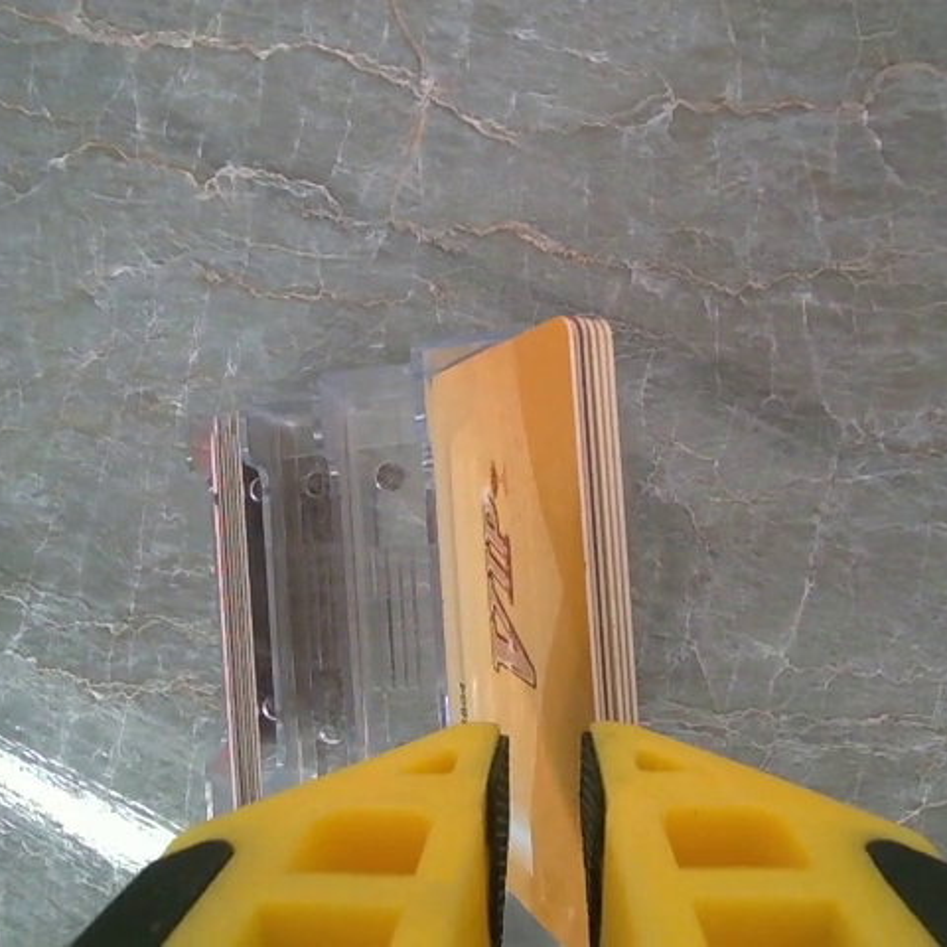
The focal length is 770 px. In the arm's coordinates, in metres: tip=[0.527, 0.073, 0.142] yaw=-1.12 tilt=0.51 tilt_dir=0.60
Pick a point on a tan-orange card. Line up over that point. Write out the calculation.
Tan-orange card: at (527, 553)
Going straight down, the gripper lands at: (554, 731)
Gap right in the picture: about -0.004 m
Gap up in the picture: about 0.024 m
Picture right, in the arm's axes = (cos(yaw), sin(yaw)) = (cos(-1.12), sin(-1.12)) = (0.436, -0.900)
Picture up, in the arm's axes = (-sin(yaw), cos(yaw)) = (0.900, 0.436)
Move = gap right * picture right + gap up * picture up = -0.004 * (0.436, -0.900) + 0.024 * (0.900, 0.436) = (0.020, 0.014) m
Goal = tip + move = (0.527, 0.073) + (0.020, 0.014) = (0.547, 0.087) m
Length of the move = sqrt(0.020^2 + 0.014^2) = 0.024 m
Lined up before the move (within 0.02 m)? 0.024 >= 0.02, so no
